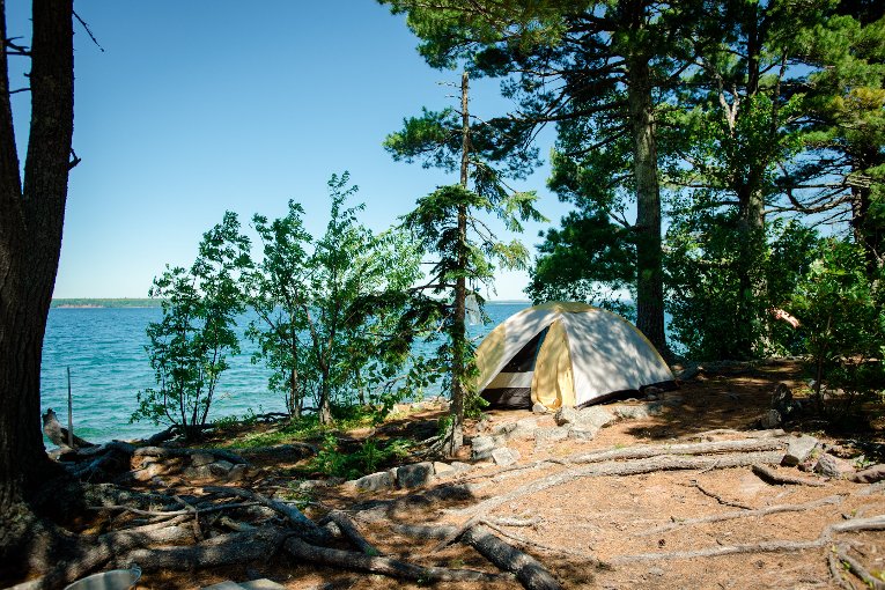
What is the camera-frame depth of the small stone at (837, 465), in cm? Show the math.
Opposite edges: (816, 458), (854, 471)
Actual span parallel to the image plane: about 36.6 cm
Apparent span = sqrt((854 - 816)^2 + (471 - 458)^2) = 40 px
Focal length: about 520 px
Depth = focal length * actual span / apparent span = 520 * 36.6 / 40 = 475.8 cm
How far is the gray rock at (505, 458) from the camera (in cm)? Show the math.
Opposite edges: (491, 456), (520, 456)
Actual span parallel to the image plane: about 36.2 cm
Apparent span = 520 - 491 = 29 px
Depth = focal length * actual span / apparent span = 520 * 36.2 / 29 = 649.1 cm
